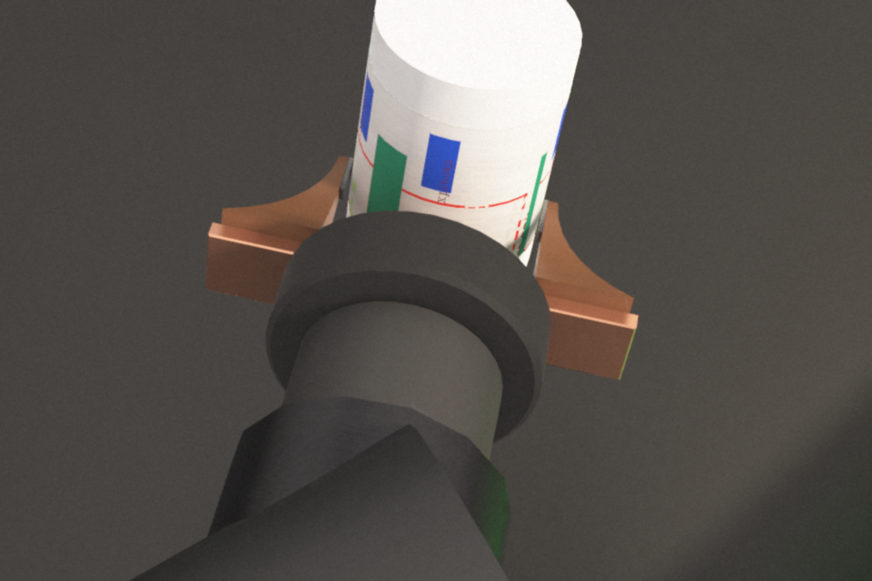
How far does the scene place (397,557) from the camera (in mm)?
405

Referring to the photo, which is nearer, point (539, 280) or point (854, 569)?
point (539, 280)

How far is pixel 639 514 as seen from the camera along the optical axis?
87.0 centimetres

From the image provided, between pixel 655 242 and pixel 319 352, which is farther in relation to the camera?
pixel 655 242

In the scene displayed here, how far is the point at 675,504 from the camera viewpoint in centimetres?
87.0

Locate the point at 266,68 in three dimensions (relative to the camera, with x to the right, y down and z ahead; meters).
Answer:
(-0.087, -0.114, 0.922)

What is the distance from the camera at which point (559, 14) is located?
1.795 feet

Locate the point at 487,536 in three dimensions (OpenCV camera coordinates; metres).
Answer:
(0.013, 0.063, 0.461)

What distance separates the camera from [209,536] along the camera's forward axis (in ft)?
1.482

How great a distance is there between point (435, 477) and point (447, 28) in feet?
0.558

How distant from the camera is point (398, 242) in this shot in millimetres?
504

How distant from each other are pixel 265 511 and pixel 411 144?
14.5cm

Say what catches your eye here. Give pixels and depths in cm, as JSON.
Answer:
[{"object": "bottle", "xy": [465, 112], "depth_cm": 52.4}]

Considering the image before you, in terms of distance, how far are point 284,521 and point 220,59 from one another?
53.3 centimetres

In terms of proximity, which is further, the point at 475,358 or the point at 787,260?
the point at 787,260

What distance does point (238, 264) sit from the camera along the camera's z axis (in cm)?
54.3

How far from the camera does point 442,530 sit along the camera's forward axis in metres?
0.407

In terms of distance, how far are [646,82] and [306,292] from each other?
444 millimetres
